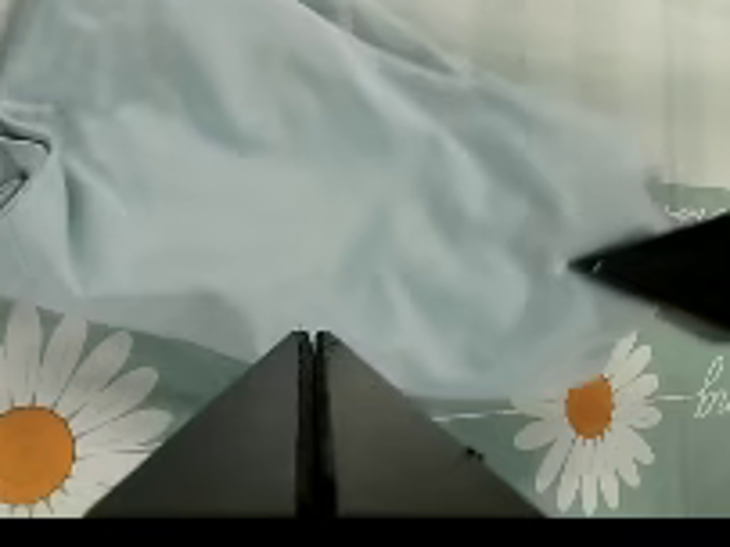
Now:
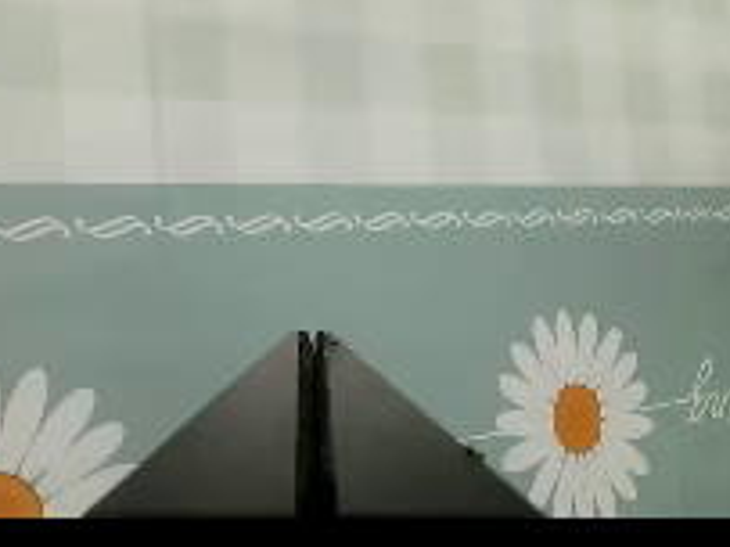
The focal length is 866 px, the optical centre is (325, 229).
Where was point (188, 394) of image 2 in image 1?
[221, 347]
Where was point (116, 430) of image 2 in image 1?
[150, 375]
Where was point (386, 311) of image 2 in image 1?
[415, 283]
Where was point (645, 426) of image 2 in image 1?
[653, 417]
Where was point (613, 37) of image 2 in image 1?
[655, 33]
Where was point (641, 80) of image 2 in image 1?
[679, 78]
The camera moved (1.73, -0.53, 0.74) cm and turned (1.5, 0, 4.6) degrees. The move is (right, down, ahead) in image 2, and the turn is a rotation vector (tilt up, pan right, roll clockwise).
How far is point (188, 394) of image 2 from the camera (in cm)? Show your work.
Match in image 1: (221, 347)
Lens distortion: small
Without the rotation = (221, 347) rotated by (-1.5, 0, -4.6) degrees = (231, 378)
Parallax in x = 231 - 188 = 43 px
Pixels from centre = 231 - 325 = -94 px
Depth = (focal length × move right - pixels from centre × move ahead) / parallax = (866 × 1.73 - (-94) × 0.74) / 43 = (1498.18 - (-69.56)) / 43 = 1567.74 / 43 = 36.5 cm
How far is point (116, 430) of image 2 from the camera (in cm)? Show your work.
Match in image 1: (150, 375)
Lens distortion: small
Without the rotation = (150, 375) rotated by (-1.5, 0, -4.6) degrees = (162, 412)
Parallax in x = 162 - 116 = 46 px
Pixels from centre = 162 - 325 = -163 px
Depth = (focal length × move right - pixels from centre × move ahead) / parallax = (866 × 1.73 - (-163) × 0.74) / 46 = (1498.18 - (-120.62)) / 46 = 1618.8 / 46 = 35.2 cm
